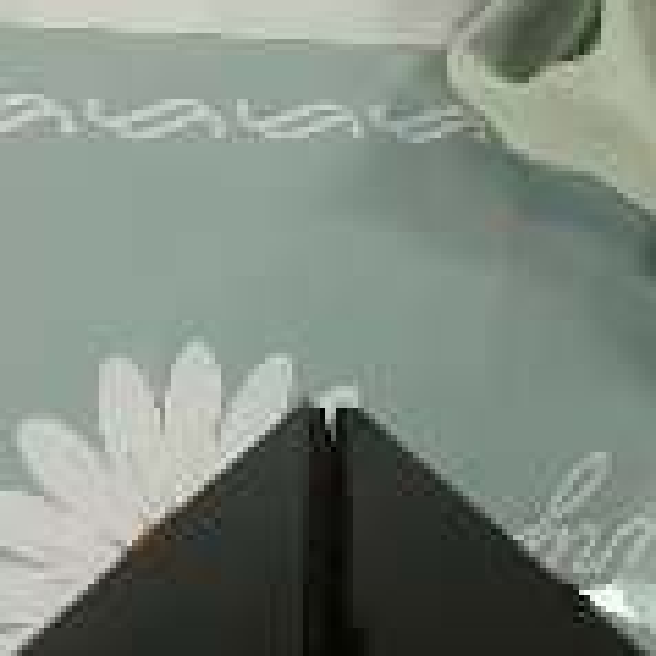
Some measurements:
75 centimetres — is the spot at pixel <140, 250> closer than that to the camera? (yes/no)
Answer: yes
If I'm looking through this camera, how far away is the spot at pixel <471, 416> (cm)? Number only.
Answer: 35.1
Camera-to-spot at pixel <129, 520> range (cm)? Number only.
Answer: 31.7
